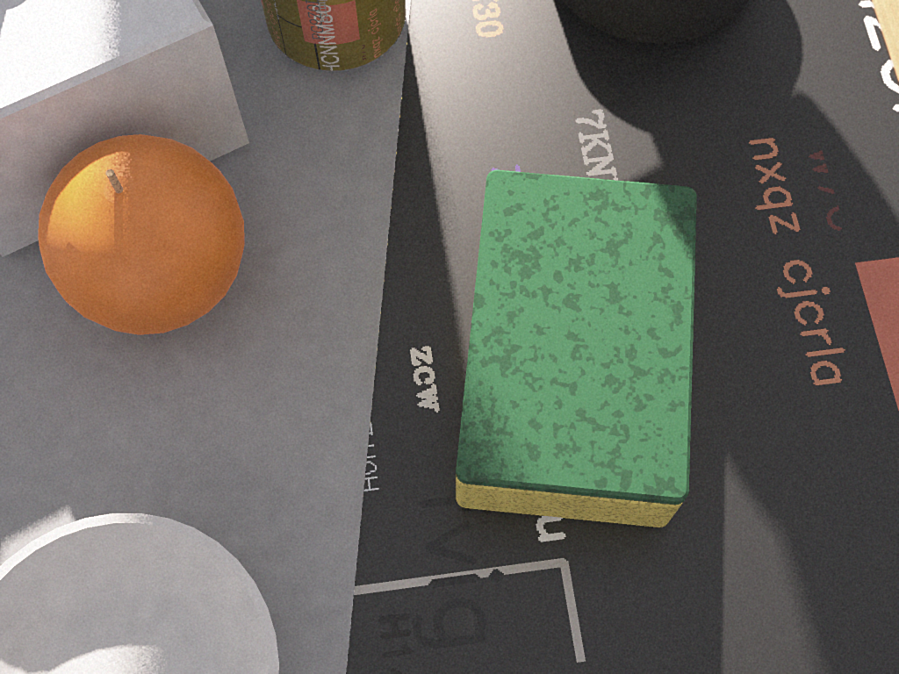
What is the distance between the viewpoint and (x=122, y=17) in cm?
35.9

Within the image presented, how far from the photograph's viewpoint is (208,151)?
0.415 m

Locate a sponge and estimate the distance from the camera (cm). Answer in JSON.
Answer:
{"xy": [580, 350], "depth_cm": 35.6}

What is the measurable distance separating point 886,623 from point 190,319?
23.9cm

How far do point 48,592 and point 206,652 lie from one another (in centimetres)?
5.1

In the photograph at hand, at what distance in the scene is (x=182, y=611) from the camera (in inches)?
14.08

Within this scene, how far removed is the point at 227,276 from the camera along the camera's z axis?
1.223 ft

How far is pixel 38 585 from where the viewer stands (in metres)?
0.350

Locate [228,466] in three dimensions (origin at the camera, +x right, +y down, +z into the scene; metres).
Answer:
(-0.072, 0.042, 0.380)

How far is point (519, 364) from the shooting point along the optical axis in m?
0.355

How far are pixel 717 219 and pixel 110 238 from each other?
0.208 m

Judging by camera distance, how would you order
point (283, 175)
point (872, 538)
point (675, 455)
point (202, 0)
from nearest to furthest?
point (675, 455), point (872, 538), point (283, 175), point (202, 0)

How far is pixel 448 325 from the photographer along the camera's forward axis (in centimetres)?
39.9

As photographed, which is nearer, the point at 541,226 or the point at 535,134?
the point at 541,226

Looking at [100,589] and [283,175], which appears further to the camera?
[283,175]

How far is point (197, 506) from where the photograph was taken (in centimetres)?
37.5

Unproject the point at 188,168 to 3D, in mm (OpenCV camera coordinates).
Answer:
(-81, -52, 361)

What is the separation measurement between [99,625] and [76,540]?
0.029 m
